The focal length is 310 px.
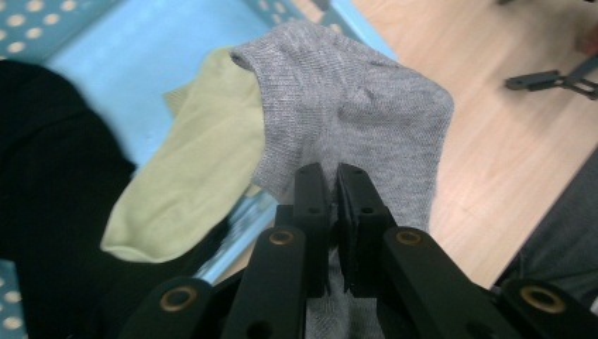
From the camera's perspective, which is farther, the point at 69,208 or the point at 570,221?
the point at 570,221

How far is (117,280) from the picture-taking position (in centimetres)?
22.2

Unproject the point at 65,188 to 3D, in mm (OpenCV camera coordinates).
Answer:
(-167, 13, 216)

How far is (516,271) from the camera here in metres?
0.444

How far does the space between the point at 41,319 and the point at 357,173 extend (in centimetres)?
23.7

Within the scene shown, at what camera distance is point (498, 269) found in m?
0.296

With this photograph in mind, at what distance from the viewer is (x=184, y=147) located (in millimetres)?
238

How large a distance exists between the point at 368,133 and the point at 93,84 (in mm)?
216

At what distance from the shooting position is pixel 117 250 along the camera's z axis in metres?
0.212

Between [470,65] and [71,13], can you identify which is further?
[470,65]

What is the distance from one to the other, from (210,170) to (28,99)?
5.23 inches

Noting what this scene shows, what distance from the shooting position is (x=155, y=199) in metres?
0.233

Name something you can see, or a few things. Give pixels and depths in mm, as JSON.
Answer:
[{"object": "black cloth", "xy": [50, 184], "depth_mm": 214}, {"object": "pale green sock", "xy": [191, 184], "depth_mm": 237}, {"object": "grey sock", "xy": [353, 106], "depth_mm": 133}]

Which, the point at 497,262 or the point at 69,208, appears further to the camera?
the point at 497,262

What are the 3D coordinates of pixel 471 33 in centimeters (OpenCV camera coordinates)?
(16.9, -13.4, 29.7)

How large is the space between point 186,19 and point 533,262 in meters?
0.524

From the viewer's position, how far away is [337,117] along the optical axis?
0.443 feet

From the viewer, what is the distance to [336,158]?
5.31 inches
